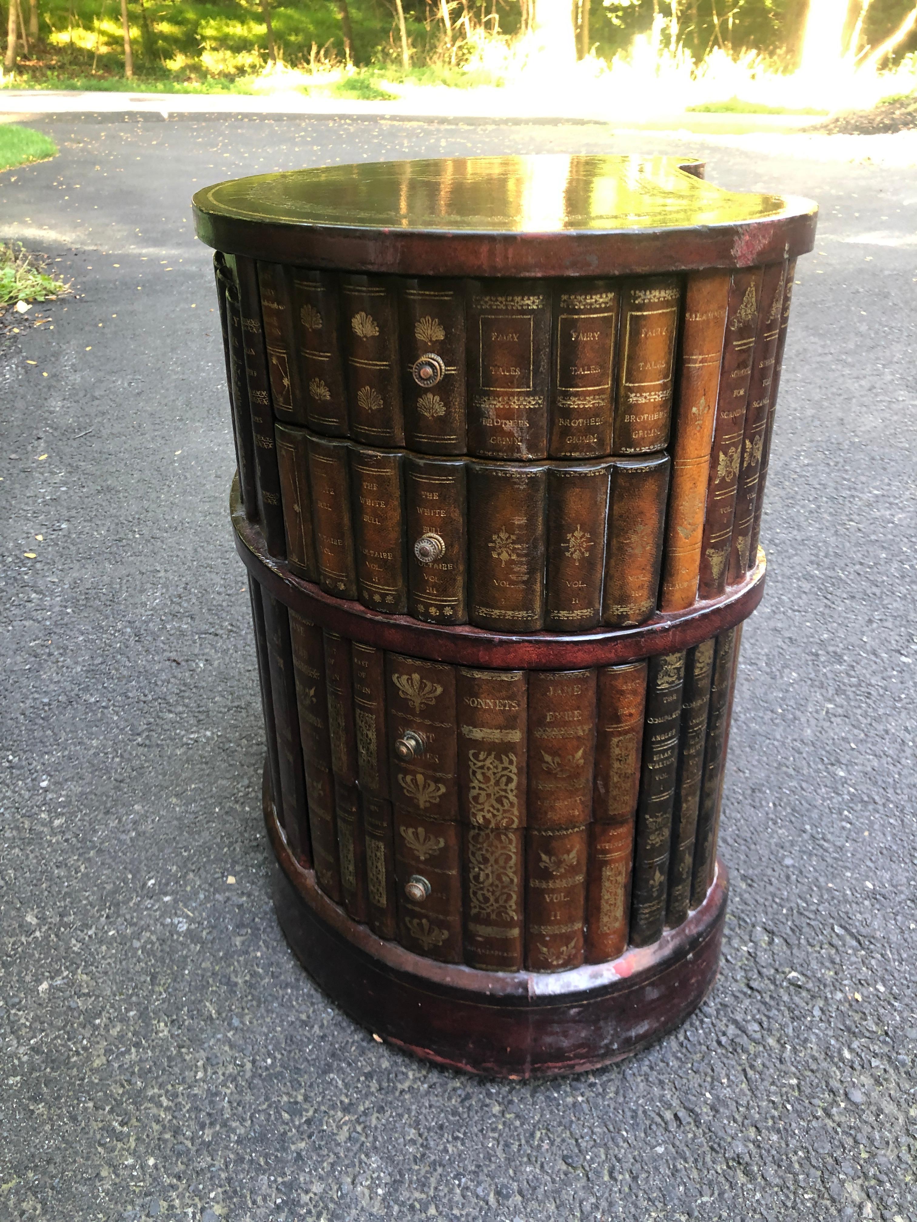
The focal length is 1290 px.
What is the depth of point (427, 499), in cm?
87.4
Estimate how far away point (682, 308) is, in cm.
83.0
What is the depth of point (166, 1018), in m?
1.133
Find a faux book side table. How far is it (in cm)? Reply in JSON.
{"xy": [503, 581], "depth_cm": 88.6}
